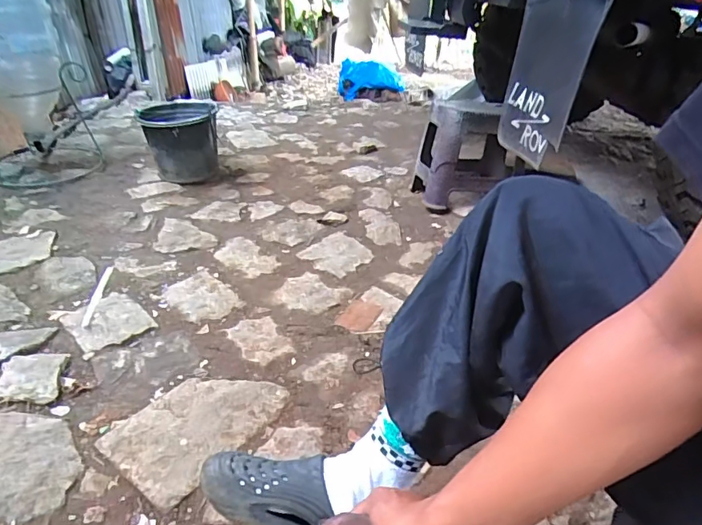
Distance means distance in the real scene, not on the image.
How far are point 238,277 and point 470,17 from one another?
1.199m

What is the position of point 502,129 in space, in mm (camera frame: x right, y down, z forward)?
(419, -370, 1324)

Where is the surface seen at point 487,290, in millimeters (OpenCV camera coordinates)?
(134, 27, 468)

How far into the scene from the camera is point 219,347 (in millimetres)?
970

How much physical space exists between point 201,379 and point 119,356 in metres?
0.172

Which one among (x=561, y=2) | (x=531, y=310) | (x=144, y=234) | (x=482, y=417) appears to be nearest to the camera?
(x=531, y=310)

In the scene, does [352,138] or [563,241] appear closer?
[563,241]

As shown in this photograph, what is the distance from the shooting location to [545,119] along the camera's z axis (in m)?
1.123

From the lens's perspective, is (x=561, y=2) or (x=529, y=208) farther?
(x=561, y=2)

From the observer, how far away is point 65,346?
920 millimetres

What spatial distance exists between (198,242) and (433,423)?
92.2cm

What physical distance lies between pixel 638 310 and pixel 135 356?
85.8 cm

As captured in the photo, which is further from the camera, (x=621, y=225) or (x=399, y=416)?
(x=399, y=416)

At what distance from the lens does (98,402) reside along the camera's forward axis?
82.2 centimetres

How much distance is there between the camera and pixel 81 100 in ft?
7.407

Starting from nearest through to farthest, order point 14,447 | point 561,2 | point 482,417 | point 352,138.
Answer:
1. point 482,417
2. point 14,447
3. point 561,2
4. point 352,138

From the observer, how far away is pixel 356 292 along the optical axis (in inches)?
45.46

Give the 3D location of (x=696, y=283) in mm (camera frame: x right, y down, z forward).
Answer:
(211, 13, 292)

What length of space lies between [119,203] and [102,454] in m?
0.890

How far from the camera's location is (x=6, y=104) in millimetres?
1406

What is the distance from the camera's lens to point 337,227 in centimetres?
142.5

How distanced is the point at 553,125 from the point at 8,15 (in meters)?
1.424

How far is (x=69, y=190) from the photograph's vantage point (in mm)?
1420
